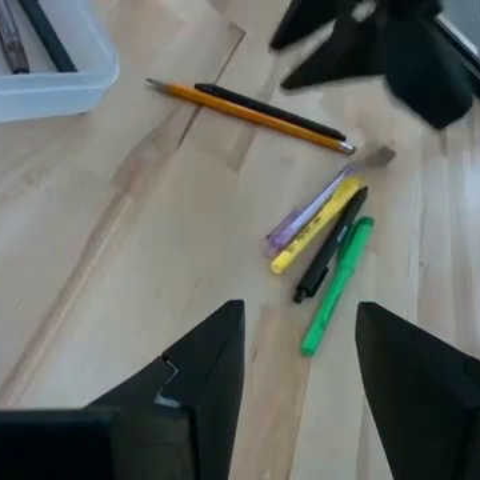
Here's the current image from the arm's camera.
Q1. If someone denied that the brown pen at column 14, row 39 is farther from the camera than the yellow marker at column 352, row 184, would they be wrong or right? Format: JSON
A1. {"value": "right"}

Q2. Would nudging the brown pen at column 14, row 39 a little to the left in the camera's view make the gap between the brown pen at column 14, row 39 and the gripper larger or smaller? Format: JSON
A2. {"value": "larger"}

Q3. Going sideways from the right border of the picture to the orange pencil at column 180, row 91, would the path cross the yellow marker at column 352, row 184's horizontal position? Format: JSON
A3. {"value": "yes"}

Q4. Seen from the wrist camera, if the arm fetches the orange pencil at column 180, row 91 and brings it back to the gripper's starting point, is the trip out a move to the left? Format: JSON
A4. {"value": "yes"}

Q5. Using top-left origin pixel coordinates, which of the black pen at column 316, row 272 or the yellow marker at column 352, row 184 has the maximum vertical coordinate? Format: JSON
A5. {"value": "the black pen"}

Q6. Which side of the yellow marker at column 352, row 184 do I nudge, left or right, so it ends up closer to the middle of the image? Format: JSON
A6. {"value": "right"}

